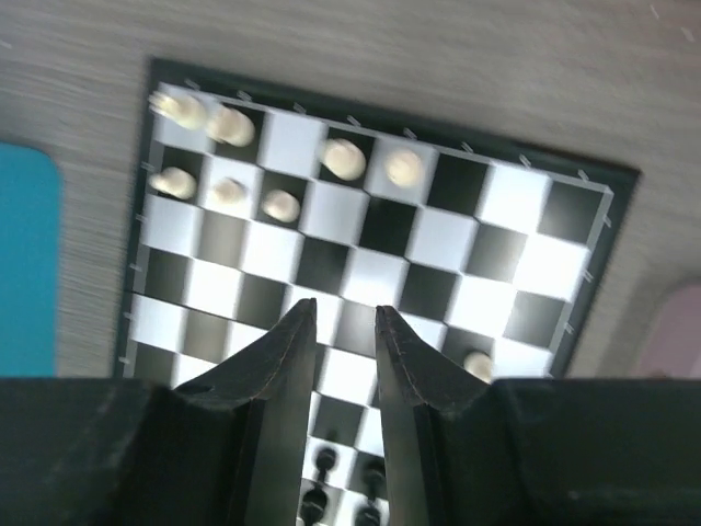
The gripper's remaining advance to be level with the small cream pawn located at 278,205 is 99 millimeters.
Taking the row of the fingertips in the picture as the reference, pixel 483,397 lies below it.
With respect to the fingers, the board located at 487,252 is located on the right.
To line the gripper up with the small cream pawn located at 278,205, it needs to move 39 millimeters left.
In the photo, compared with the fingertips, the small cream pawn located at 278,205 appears higher.
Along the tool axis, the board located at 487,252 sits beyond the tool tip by 77 millimeters.
